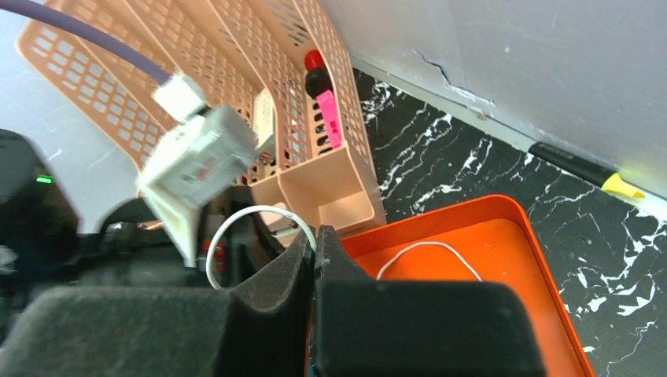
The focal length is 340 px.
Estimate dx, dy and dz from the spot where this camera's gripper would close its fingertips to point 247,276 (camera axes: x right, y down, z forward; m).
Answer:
(-0.039, 0.028, 0.035)

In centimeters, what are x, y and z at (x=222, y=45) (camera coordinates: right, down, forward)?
(-16.5, -21.6, 49.9)

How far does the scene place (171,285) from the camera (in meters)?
0.181

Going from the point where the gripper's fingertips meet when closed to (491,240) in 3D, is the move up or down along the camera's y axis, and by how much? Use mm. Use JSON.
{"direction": "down", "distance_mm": 28}

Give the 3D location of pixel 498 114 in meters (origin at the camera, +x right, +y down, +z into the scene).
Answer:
(0.182, -0.086, 0.376)

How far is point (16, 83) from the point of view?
0.479 metres

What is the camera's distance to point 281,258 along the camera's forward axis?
0.334 ft

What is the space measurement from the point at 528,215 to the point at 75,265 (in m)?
0.349

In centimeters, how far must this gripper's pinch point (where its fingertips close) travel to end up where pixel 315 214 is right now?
26.7

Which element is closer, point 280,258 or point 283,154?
point 280,258

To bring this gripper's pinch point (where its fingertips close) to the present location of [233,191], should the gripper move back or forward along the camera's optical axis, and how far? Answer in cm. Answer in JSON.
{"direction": "forward", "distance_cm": 6.2}

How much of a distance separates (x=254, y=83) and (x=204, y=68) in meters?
0.111

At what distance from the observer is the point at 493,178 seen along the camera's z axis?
35.1 centimetres

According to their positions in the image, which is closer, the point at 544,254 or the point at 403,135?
the point at 544,254

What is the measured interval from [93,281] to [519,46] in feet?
1.144

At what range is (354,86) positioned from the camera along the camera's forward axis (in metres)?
0.492

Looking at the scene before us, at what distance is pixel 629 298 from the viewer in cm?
26.0

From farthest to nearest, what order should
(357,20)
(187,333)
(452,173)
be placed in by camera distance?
(357,20) → (452,173) → (187,333)

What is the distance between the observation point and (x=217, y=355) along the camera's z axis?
0.103 ft

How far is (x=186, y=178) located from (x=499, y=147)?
0.322 metres

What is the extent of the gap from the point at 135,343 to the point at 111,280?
0.183 m

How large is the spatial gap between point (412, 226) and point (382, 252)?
0.058m

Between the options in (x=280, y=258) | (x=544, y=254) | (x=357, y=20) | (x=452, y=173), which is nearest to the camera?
(x=280, y=258)

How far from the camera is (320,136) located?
1.570 ft

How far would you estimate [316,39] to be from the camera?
384mm

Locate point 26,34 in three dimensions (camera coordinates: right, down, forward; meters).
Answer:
(-0.375, -0.192, 0.412)
